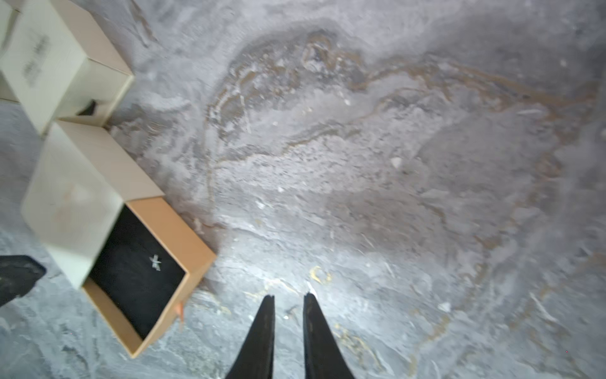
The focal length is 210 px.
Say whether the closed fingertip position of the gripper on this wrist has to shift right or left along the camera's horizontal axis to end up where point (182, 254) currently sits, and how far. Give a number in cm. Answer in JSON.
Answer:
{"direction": "left", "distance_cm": 7.9}

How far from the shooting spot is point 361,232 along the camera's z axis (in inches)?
5.56

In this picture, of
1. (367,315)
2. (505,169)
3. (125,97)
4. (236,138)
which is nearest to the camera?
(505,169)

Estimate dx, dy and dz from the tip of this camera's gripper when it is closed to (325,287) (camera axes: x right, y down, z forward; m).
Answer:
(0.024, 0.016, 0.055)

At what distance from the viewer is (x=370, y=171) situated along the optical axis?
0.451 feet

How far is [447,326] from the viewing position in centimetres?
12.9

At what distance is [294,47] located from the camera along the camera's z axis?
5.81 inches

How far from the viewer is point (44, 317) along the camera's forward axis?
253 millimetres

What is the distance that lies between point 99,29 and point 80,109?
0.266 ft

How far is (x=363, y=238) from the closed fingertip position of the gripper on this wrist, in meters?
0.069

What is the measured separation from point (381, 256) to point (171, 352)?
20.6cm

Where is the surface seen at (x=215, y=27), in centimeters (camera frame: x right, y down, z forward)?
(-5.8, -11.6, 16.5)

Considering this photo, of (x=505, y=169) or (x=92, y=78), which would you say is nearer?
(x=505, y=169)

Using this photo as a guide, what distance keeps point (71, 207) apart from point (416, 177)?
0.259m

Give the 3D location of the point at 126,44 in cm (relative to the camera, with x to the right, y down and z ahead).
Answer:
(-15.0, -12.1, 19.3)

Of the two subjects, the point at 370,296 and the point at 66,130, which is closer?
the point at 370,296

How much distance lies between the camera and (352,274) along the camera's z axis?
0.474 feet

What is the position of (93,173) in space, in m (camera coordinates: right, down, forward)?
(-0.151, -0.010, 0.162)

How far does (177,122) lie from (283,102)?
95mm

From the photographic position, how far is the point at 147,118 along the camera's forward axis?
0.190 m

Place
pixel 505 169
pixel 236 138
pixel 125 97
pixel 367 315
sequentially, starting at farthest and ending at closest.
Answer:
pixel 125 97
pixel 236 138
pixel 367 315
pixel 505 169

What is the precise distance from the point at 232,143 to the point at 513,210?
18.1cm

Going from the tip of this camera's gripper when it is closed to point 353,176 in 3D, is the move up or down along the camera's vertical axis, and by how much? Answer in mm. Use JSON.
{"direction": "up", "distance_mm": 57}

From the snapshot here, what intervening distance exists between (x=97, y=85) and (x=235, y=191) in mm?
139

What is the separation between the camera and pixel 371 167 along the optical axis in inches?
5.40

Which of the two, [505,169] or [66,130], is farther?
[66,130]

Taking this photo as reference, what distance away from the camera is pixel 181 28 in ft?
0.570
